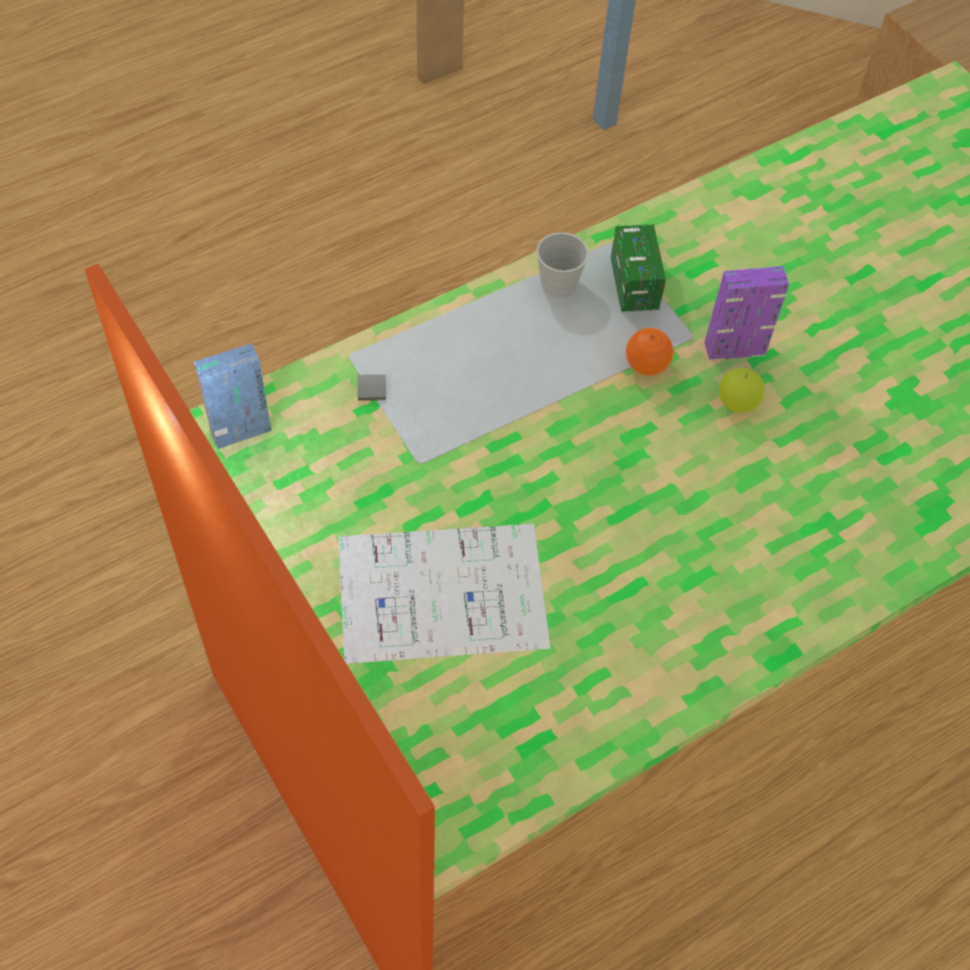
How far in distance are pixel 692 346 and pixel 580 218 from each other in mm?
1487

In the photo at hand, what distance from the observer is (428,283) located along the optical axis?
356.5 cm

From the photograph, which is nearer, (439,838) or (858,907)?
(439,838)

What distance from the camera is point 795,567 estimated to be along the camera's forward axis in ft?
6.836

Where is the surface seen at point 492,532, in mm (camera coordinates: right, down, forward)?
(11, 72, 2098)

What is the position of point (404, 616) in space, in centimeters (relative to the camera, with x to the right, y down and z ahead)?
(-11.8, 19.2, 201.7)

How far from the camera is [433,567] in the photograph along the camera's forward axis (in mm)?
2061

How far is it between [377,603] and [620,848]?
1.044 meters

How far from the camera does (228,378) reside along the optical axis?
2.029m

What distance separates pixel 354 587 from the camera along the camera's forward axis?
2.039 metres

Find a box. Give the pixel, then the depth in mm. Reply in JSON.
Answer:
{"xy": [637, 268], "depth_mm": 2282}

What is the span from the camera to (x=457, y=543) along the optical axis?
2.085 m

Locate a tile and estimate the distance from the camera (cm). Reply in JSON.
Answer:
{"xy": [371, 387], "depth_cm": 222.1}

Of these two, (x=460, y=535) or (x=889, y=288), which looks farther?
(x=889, y=288)

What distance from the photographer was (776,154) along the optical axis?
2.548m

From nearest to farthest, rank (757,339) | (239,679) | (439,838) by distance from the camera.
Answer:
(439,838) < (757,339) < (239,679)

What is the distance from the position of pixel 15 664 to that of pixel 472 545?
53.31 inches

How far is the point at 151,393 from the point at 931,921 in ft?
6.200

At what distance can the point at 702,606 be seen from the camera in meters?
2.043
